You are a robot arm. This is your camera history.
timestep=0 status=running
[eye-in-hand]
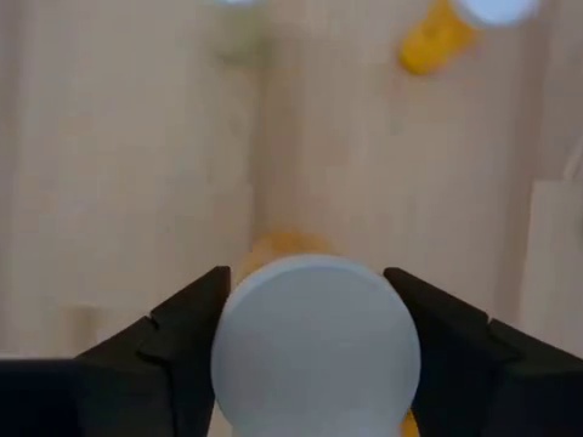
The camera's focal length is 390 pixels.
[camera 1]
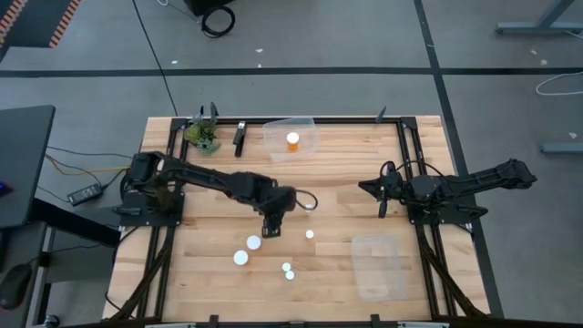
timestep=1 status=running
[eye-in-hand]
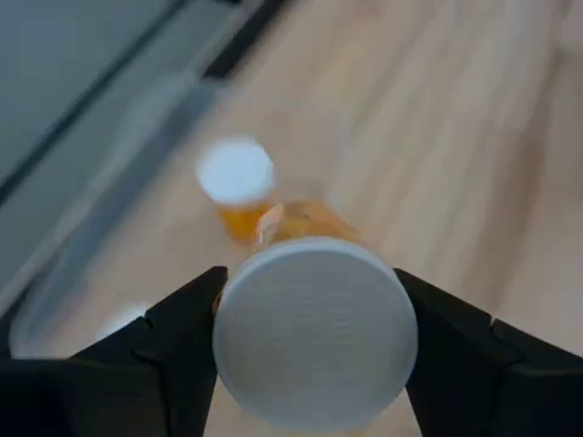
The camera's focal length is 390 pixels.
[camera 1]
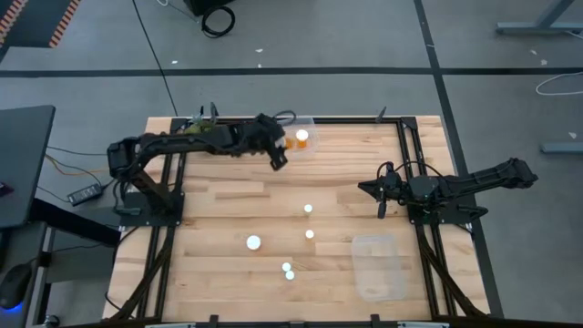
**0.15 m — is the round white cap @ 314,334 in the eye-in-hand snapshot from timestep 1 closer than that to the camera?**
Yes.

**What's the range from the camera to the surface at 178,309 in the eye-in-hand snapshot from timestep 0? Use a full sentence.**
Along the camera's viewing axis, the surface at 178,309 in the eye-in-hand snapshot from timestep 0 is 0.078 m out.

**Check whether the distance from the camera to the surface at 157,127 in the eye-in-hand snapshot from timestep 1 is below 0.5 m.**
Yes.

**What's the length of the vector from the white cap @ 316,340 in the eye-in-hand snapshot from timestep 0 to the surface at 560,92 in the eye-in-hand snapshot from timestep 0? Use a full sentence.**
The surface at 560,92 in the eye-in-hand snapshot from timestep 0 lies at a distance from the white cap @ 316,340 in the eye-in-hand snapshot from timestep 0 of about 0.206 m.

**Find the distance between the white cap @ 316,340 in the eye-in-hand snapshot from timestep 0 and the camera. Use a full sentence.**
The estimated depth of the white cap @ 316,340 in the eye-in-hand snapshot from timestep 0 from the camera is 0.073 m.

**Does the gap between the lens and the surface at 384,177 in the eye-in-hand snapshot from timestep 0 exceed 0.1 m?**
Yes.

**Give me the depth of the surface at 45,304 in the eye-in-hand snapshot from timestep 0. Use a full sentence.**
Looking through the camera, the surface at 45,304 in the eye-in-hand snapshot from timestep 0 is about 0.180 m away.

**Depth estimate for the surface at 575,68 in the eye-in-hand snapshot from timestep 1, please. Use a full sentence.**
The estimated depth of the surface at 575,68 in the eye-in-hand snapshot from timestep 1 from the camera is 0.349 m.

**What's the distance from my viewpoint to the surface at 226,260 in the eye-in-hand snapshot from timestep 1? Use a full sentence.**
The camera sees the surface at 226,260 in the eye-in-hand snapshot from timestep 1 at a depth of 0.279 m.

